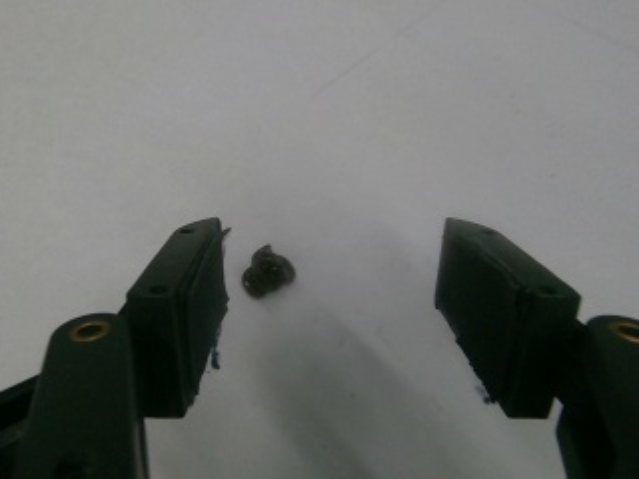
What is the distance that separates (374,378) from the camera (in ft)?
0.41

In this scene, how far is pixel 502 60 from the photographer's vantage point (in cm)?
20.8

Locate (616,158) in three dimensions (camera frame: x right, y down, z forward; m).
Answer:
(0.120, -0.033, 0.182)

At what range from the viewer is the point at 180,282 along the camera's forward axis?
0.238 ft

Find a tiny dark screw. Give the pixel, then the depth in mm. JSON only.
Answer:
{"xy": [266, 272], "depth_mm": 135}

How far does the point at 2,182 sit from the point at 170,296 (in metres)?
0.12

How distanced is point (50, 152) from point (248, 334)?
0.335 feet

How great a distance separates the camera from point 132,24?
195 mm

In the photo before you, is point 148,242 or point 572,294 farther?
point 148,242

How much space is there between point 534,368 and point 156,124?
0.15 metres

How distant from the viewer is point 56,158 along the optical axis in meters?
0.15

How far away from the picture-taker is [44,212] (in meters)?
0.14

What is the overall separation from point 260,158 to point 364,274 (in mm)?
59

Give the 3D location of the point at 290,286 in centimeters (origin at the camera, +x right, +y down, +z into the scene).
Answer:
(-0.9, 1.5, 13.8)

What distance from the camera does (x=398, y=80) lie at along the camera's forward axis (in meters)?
0.19

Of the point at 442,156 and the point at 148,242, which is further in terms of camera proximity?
the point at 442,156

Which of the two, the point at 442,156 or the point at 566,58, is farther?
the point at 566,58

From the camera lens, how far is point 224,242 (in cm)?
14.3
